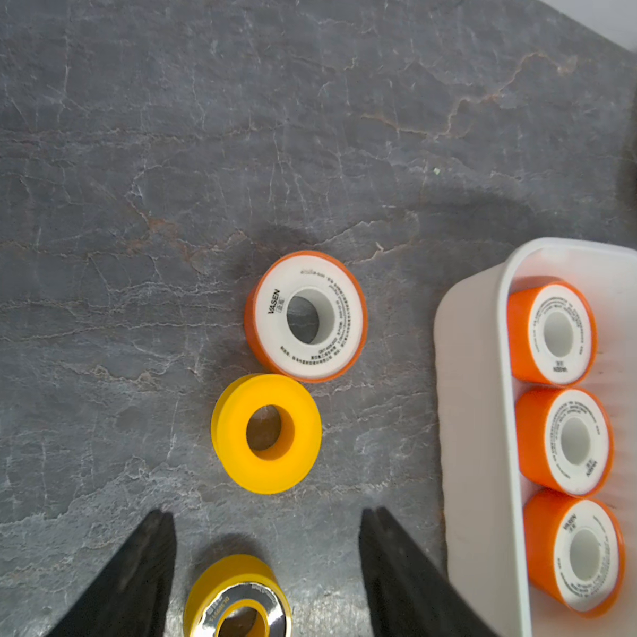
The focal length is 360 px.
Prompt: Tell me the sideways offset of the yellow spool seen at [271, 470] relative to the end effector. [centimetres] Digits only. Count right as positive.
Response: 0.3

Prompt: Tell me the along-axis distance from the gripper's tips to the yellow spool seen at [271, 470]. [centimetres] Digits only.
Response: 7.1

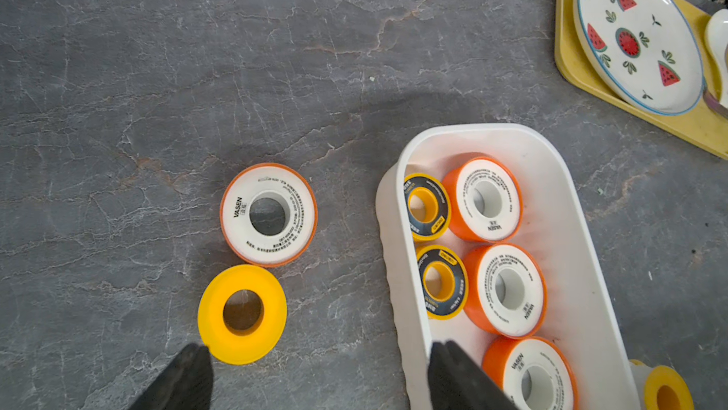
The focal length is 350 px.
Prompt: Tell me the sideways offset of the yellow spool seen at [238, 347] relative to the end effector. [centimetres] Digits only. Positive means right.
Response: -5.2

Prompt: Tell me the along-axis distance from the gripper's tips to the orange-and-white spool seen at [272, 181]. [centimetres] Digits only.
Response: 16.4

